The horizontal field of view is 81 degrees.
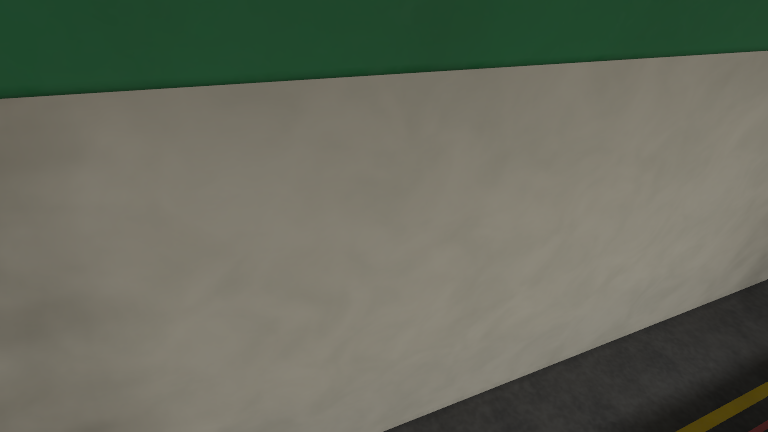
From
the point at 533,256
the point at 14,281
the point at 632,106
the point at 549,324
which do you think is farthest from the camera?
the point at 549,324

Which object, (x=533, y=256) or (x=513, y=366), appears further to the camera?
(x=513, y=366)

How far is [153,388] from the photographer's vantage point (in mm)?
1802

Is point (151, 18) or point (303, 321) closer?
point (151, 18)

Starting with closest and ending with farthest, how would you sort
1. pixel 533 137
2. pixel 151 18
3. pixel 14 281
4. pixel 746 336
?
pixel 151 18 → pixel 14 281 → pixel 533 137 → pixel 746 336

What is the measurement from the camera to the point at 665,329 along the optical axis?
386.3cm

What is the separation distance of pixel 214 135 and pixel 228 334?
87.1 centimetres

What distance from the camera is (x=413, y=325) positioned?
2323mm

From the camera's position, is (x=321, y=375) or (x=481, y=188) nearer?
(x=481, y=188)

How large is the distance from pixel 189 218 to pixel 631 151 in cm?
201.3

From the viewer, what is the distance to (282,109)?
1337 mm

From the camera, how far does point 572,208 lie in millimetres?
2299

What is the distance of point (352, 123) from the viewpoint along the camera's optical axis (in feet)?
4.807

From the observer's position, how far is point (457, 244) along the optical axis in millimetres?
2076

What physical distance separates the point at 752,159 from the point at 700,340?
1743 millimetres

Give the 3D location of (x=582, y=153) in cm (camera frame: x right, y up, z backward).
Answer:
(90.4, 28.4, -206.5)

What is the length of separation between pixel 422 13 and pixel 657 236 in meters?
2.901

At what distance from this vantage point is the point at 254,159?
139.5cm

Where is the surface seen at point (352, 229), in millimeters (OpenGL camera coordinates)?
(-121, -52, -1744)

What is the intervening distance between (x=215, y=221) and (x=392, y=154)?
0.638 metres

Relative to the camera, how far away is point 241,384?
2020 millimetres

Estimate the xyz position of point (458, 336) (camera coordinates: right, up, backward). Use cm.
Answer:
(42.5, -68.7, -258.8)

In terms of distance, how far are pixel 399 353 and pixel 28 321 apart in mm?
1618
